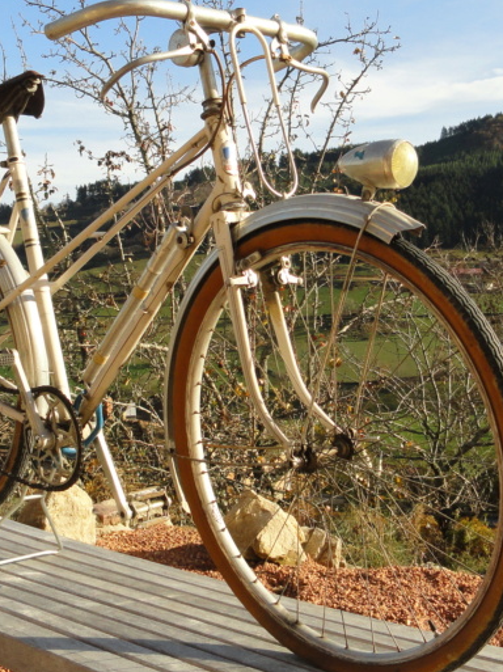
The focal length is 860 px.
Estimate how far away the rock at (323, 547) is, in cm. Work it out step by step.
Endpoints: (323, 529), (323, 565)
Actual span ≈ 16.5 cm
Span in the image = 565 - 529 = 36 px
Depth = focal length * actual span / span in the image = 860 * 16.5 / 36 = 394.2 cm
